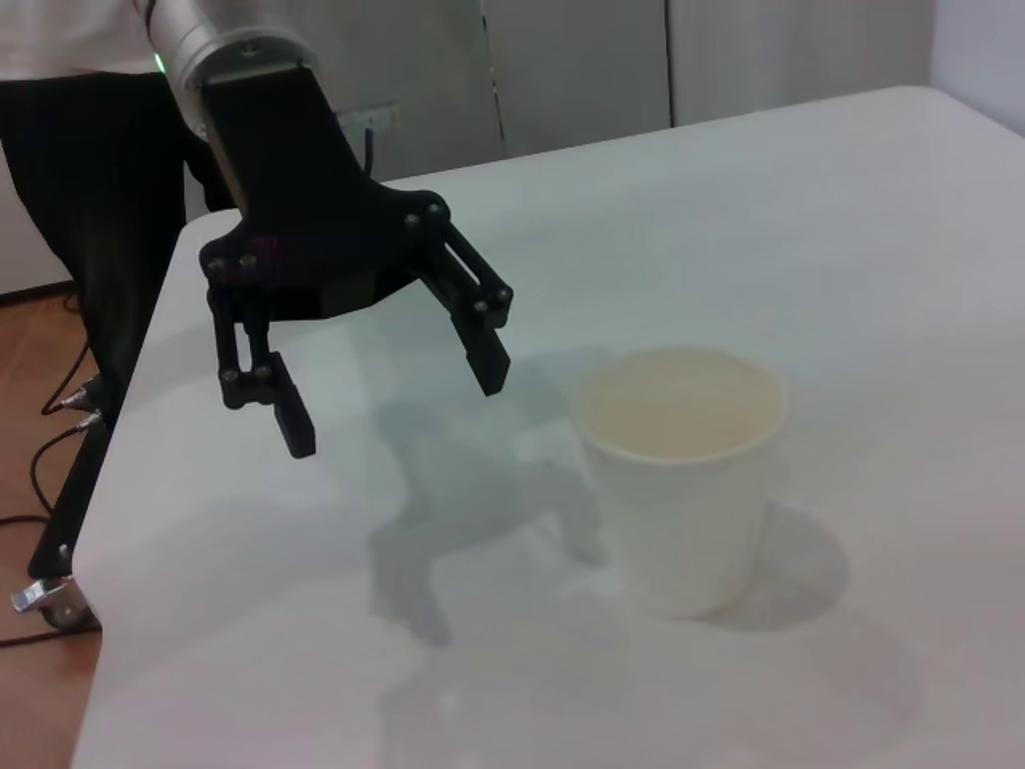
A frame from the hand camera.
(1) I'm about to grab the cup near (678, 425). How wide is it, in mm?
Solution: 62 millimetres
(2) distance from camera to the cup near (678, 425), in mm?
Solution: 379 millimetres
(3) The length of the cup near (678, 425) is what, in mm?
Solution: 103 millimetres
